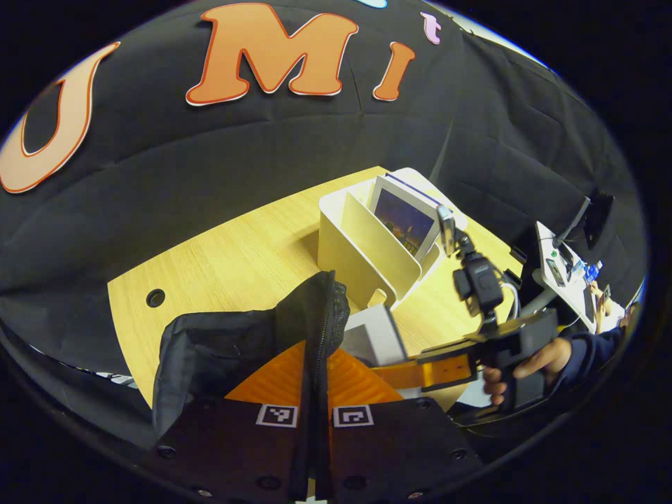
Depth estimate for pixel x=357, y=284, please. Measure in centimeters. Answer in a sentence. The depth of pixel x=357, y=284 is 43.3 cm.
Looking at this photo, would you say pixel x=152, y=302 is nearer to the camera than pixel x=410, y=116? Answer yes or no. Yes.
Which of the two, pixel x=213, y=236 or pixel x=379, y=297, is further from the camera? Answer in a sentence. In terms of distance to the camera, between pixel x=213, y=236 and pixel x=379, y=297 the larger belongs to pixel x=213, y=236.
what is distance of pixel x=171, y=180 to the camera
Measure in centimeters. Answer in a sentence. Looking through the camera, pixel x=171, y=180 is about 35.0 cm away.
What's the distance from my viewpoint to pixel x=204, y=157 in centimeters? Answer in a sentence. From the viewpoint of this photo, pixel x=204, y=157 is 36.8 cm away.
